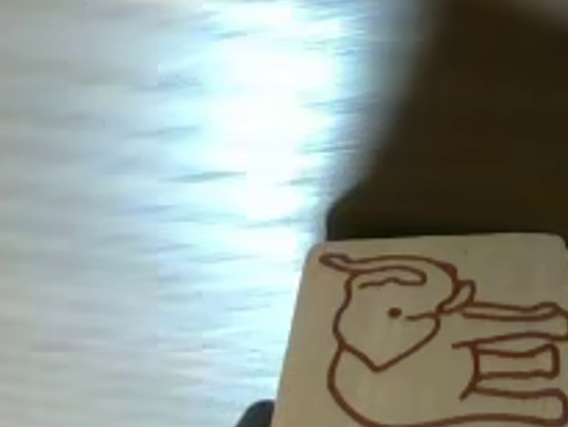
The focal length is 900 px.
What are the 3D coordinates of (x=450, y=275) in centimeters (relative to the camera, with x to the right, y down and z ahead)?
(1.8, 0.6, 9.4)

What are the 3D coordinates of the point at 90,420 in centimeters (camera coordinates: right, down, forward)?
(-2.7, 2.9, 13.5)

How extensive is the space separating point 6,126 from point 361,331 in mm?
48

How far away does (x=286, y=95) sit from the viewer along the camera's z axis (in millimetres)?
95

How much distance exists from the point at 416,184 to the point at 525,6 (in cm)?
2.4

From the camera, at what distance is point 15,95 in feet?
0.343

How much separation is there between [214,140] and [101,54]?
1.5 cm

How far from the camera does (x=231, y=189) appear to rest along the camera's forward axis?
0.104m

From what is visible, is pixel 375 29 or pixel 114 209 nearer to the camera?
pixel 375 29

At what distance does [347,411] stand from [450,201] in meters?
0.028

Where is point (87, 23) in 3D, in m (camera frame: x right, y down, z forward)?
(-0.020, -0.020, 0.096)

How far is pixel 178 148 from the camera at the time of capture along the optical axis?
103 mm

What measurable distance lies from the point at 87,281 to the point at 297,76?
0.140ft

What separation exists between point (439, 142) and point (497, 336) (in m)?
0.021

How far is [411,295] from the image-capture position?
0.302 ft

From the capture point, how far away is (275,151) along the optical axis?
0.327 feet

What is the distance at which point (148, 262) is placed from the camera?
114mm

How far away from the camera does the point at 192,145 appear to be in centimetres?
10.2

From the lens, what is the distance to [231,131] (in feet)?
0.327
